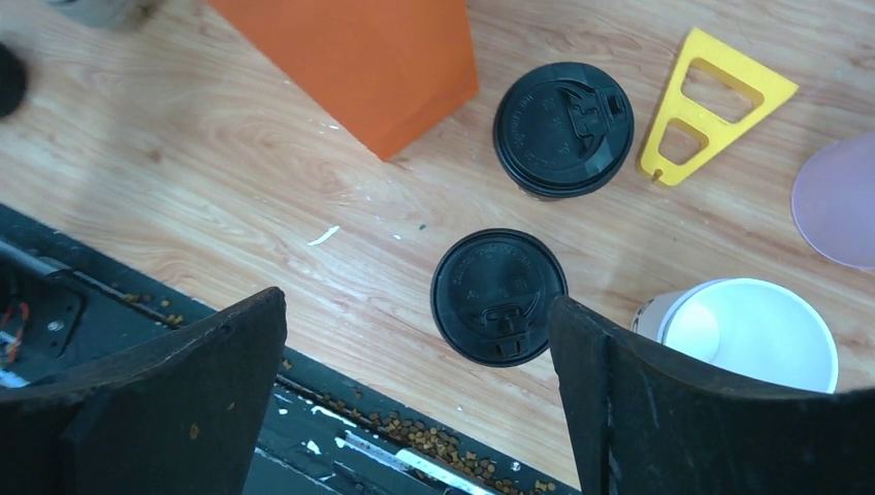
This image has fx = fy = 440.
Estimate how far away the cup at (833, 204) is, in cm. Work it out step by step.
Physical size ≈ 9.1 cm
Opposite edges: (833, 144), (833, 260)
Size in the image = 260 - 144 = 116 px
Distance = focal length · physical size / size in the image = 440 · 9.1 / 116 = 34.5 cm
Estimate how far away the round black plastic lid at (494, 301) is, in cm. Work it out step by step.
Physical size ≈ 8.6 cm
Opposite edges: (472, 360), (520, 232)
Size in the image = √((520 - 472)² + (360 - 232)²) = 137 px
Distance = focal length · physical size / size in the image = 440 · 8.6 / 137 = 27.6 cm
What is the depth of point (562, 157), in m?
0.280
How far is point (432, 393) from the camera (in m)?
0.398
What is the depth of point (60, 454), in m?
0.060
